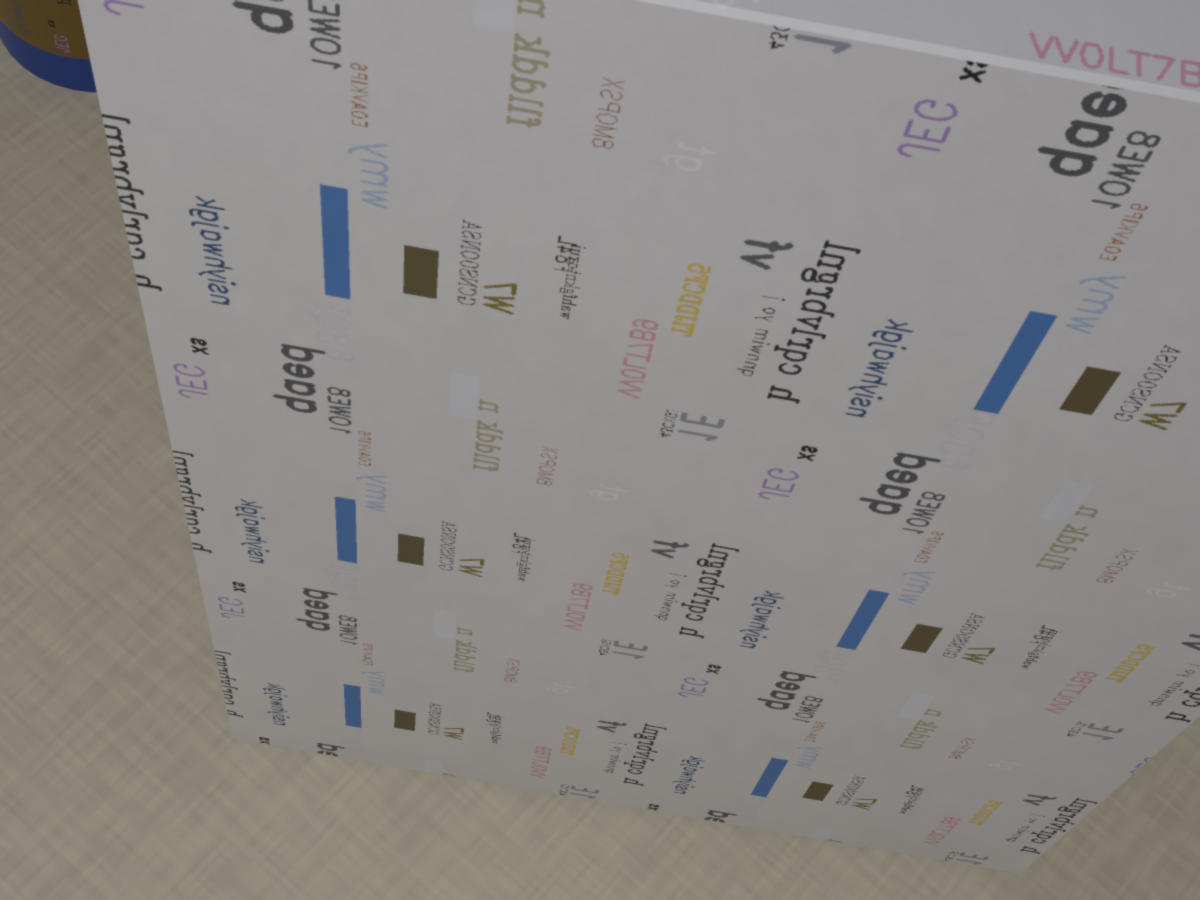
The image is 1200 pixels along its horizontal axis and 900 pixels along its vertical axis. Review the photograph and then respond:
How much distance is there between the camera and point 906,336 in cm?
26.6

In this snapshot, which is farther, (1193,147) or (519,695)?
(519,695)

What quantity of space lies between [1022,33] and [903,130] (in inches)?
0.72

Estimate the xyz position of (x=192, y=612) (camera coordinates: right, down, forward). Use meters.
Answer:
(-0.101, 0.040, 0.482)

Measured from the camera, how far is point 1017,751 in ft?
1.311

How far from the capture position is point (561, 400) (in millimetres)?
296

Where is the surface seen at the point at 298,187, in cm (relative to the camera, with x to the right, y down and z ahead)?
(-4.0, -3.5, 25.5)

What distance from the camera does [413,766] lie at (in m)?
0.467

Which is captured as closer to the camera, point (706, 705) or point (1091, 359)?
point (1091, 359)

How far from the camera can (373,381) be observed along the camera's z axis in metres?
0.299

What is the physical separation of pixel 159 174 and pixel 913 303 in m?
0.102

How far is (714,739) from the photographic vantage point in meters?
0.419

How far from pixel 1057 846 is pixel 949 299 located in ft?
0.850

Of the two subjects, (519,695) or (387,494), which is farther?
(519,695)

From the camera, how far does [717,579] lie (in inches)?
13.61

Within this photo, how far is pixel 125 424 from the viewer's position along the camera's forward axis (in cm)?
50.4

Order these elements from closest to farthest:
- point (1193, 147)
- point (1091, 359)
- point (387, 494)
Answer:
point (1193, 147)
point (1091, 359)
point (387, 494)

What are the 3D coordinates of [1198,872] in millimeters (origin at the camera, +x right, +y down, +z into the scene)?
(148, 104, 478)

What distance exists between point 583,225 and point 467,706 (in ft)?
0.631

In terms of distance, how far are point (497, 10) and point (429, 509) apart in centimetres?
13.4

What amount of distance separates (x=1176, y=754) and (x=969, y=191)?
0.973ft

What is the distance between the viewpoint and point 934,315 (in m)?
0.260

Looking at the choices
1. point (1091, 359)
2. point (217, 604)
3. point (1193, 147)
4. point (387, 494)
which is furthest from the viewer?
point (217, 604)
